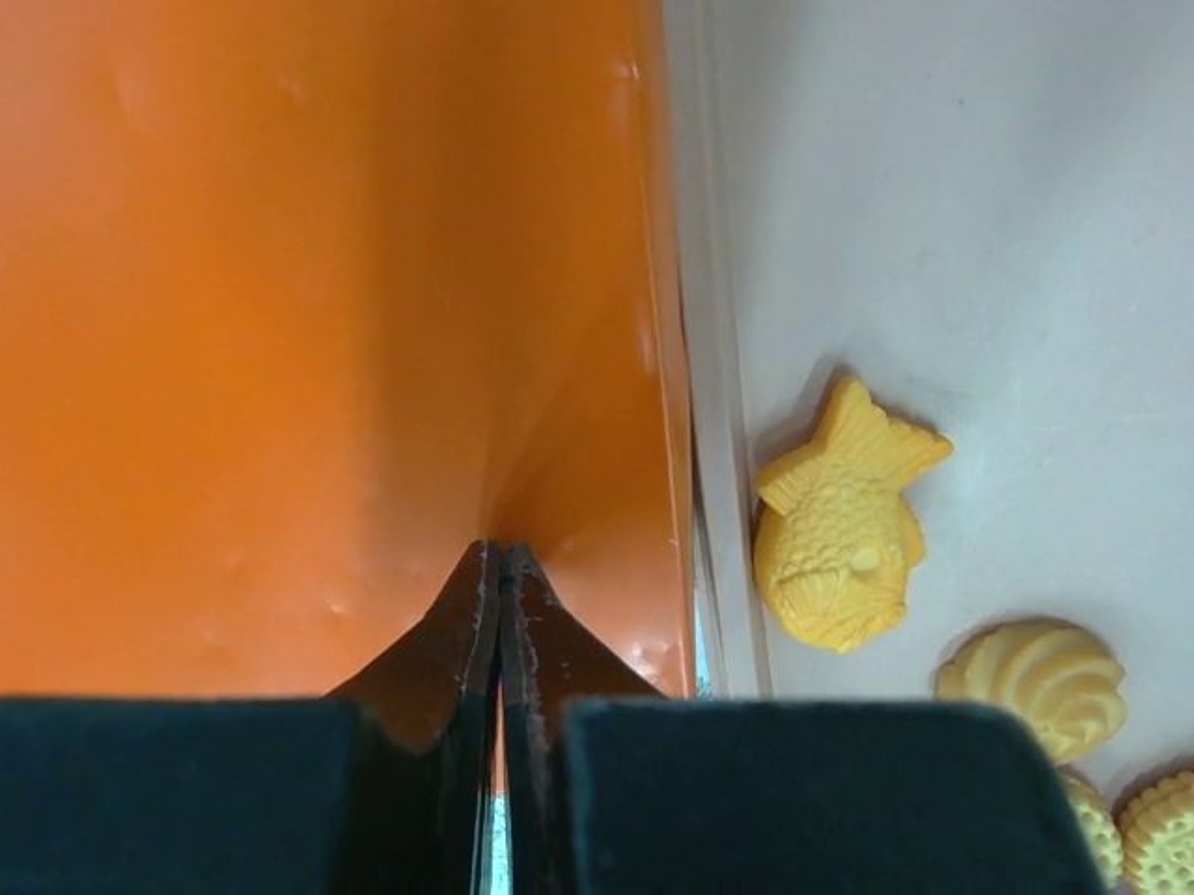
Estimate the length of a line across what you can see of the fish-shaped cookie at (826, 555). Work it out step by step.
True size ≈ 5.7 cm
Edges: (797, 641), (879, 403)
Size in the image = √((879 - 797)² + (641 - 403)²) = 252 px
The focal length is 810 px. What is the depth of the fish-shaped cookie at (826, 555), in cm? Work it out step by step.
Depth = focal length · true size / size in the image = 810 · 5.7 / 252 = 18.3 cm
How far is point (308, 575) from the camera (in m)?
0.161
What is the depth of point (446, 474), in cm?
15.0
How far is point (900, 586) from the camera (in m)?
0.180
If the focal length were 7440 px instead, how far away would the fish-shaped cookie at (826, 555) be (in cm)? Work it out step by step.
Depth = focal length · true size / size in the image = 7440 · 5.7 / 252 = 168.3 cm
